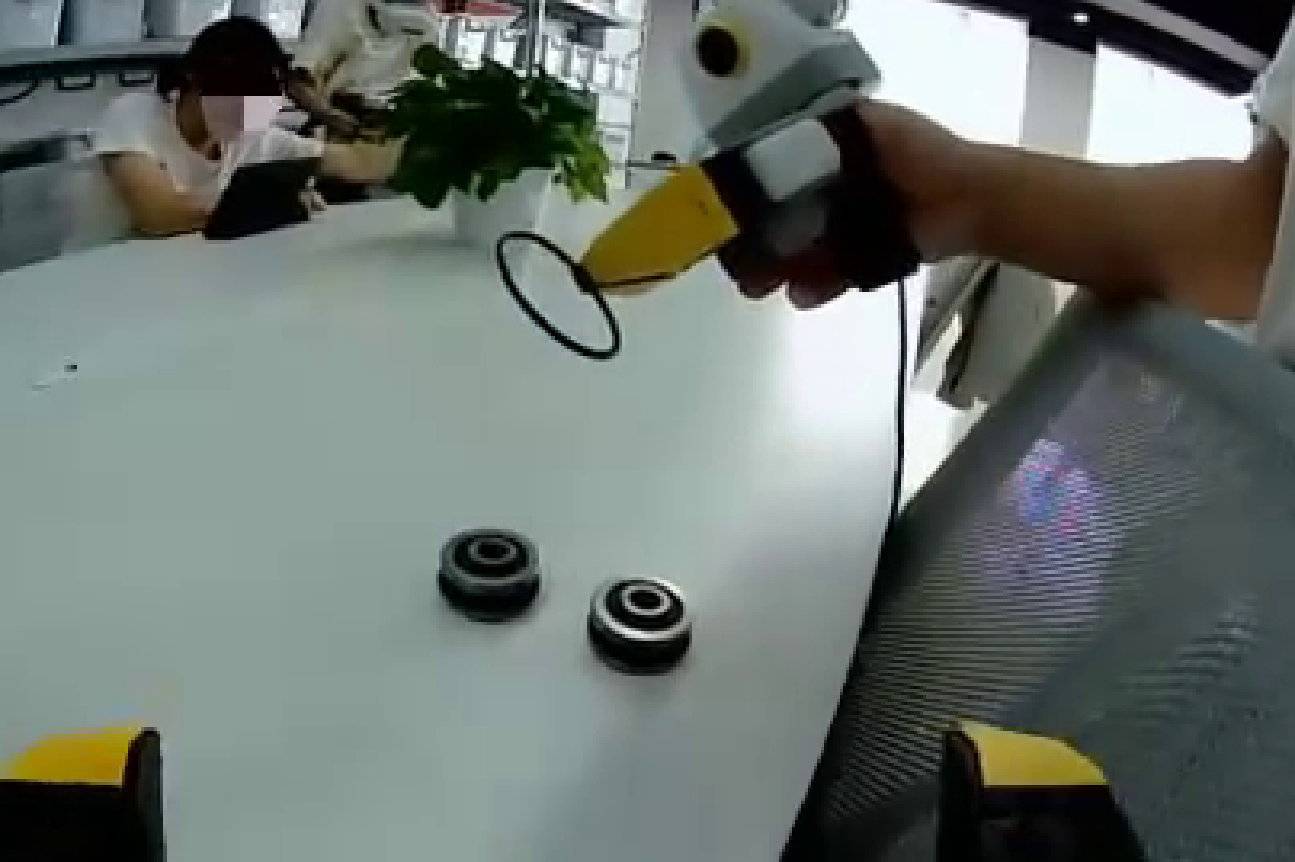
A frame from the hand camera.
the wheel at (492, 571) physical width ... 42 mm
